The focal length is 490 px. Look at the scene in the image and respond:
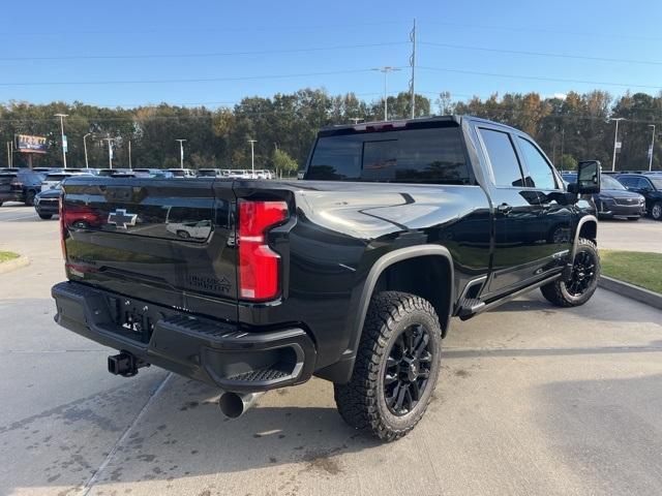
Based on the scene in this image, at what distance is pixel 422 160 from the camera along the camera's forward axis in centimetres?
397

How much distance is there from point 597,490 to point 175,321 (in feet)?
7.51

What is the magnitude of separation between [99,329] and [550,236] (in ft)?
13.1

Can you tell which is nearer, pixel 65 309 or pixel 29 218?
pixel 65 309

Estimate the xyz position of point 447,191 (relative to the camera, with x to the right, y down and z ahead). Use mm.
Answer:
(786, -381, 3311)

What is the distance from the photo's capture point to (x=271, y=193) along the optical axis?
7.34 ft

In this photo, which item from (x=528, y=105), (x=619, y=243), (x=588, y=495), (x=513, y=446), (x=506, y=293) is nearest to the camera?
(x=588, y=495)

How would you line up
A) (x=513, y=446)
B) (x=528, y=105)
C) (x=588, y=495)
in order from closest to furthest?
(x=588, y=495) < (x=513, y=446) < (x=528, y=105)

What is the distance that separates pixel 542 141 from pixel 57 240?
78.8 metres

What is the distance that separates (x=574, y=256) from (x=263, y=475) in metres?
4.28

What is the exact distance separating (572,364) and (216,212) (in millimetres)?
3343

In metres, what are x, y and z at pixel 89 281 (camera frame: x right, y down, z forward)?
(-1.57, 0.22, 3.18)

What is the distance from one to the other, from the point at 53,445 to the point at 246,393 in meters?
1.50

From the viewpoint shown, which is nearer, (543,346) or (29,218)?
(543,346)

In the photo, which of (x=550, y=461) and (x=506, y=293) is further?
(x=506, y=293)

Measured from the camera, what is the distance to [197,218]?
2334mm

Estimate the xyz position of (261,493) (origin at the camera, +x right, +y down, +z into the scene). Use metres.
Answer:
(-0.35, 1.24, 2.48)

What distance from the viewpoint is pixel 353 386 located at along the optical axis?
8.96 ft

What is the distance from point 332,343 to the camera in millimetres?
2461

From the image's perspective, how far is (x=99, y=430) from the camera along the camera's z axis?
3100 millimetres

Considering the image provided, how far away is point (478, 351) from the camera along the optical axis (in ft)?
14.5

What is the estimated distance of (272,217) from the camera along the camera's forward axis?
7.29 ft

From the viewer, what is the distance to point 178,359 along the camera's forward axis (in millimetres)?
2359
